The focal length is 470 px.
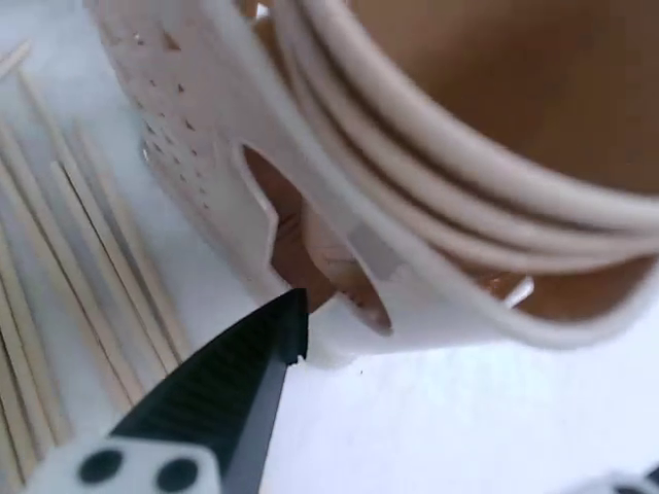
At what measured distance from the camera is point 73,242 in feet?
0.68

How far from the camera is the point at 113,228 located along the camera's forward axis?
0.21 m

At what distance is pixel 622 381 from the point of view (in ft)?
0.76

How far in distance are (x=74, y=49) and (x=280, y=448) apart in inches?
8.68

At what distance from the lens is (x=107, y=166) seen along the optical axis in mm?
224

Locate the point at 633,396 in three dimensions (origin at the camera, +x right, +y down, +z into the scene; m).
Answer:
(0.154, 0.078, 0.231)

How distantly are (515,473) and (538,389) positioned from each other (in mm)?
40

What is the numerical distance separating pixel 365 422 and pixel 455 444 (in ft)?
0.14

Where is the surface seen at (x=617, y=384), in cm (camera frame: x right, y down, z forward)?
(14.5, 7.2, 23.2)

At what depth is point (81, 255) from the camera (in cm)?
20.6

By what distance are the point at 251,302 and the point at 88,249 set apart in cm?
7.5

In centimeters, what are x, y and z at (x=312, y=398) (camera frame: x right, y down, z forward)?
(-0.5, 6.9, 20.3)

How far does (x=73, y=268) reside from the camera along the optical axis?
203mm

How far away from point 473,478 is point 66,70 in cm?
27.5

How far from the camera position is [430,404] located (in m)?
0.21

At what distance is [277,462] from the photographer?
19.3 cm

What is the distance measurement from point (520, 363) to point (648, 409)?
2.78 inches

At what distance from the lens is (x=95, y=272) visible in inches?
8.04
